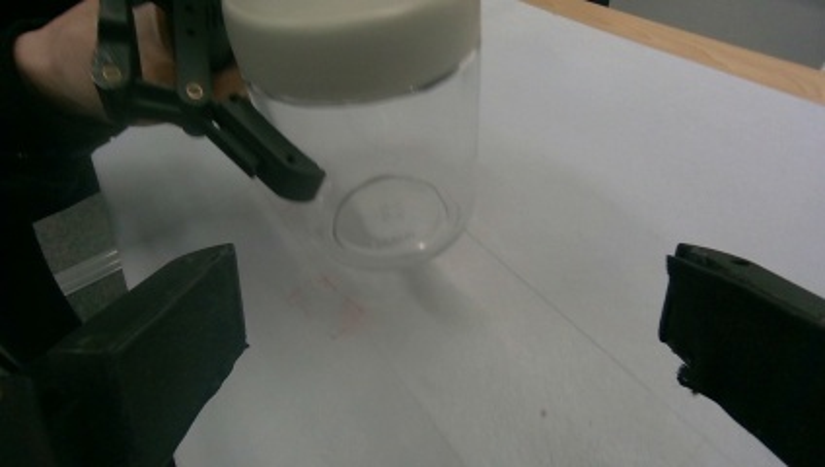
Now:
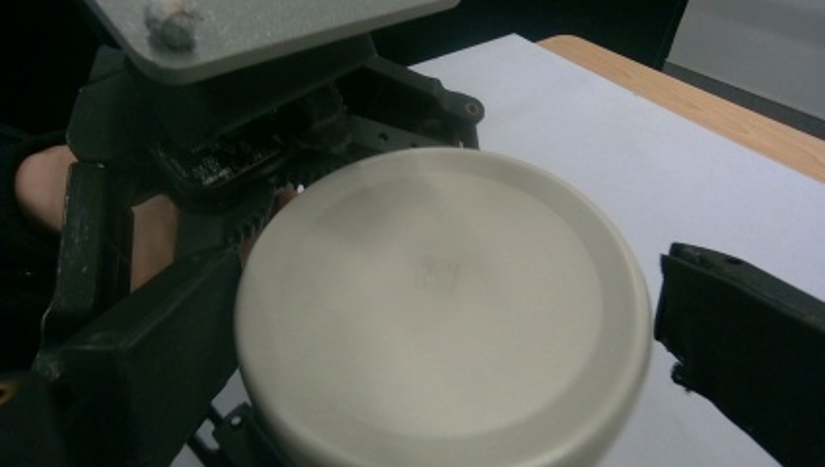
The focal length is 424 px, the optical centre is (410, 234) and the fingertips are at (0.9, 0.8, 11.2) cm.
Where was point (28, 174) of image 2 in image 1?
[24, 46]
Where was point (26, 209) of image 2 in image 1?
[26, 77]
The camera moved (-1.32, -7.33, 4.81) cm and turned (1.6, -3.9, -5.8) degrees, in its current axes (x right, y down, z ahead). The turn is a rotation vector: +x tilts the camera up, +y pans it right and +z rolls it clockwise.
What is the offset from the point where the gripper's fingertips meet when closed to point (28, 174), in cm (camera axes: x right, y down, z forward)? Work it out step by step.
Same point in image 1: (24, 46)
Lens distortion: small
Without the rotation = (24, 46) rotated by (-1.6, 3.9, 5.8) degrees = (97, 36)
Disparity in y = 36 − 174 = -138 px
Pixels from centre = 36 − 234 = -198 px
Depth = (focal length × move down − pixels from centre × move ahead) / disparity = (424 × (-7.33) − (-198) × 4.81) / (-138) = (-3107.92 − (-952.38)) / (-138) = -2155.54 / (-138) = 15.6 cm
Right of the camera ≈ -14.2 cm
Down from the camera ≈ -2.3 cm
Offset = (right, down, depth) − fingertips = (-14.2, -2.3, 15.6) − (0.9, 0.8, 11.2) = (-15.1, -3.1, 4.4) cm
Between the fingers? no
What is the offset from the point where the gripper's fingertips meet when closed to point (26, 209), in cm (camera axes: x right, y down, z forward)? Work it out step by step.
Same point in image 1: (26, 77)
Lens distortion: small
Without the rotation = (26, 77) rotated by (-1.6, 3.9, 5.8) degrees = (95, 64)
Disparity in y = 64 − 209 = -145 px
Pixels from centre = 64 − 234 = -170 px
Depth = (focal length × move down − pixels from centre × move ahead) / disparity = (424 × (-7.33) − (-170) × 4.81) / (-145) = (-3107.92 − (-817.7)) / (-145) = -2290.22 / (-145) = 15.8 cm
Right of the camera ≈ -14.5 cm
Down from the camera ≈ -1.0 cm
Offset = (right, down, depth) − fingertips = (-14.5, -1.0, 15.8) − (0.9, 0.8, 11.2) = (-15.4, -1.8, 4.6) cm
Between the fingers? no
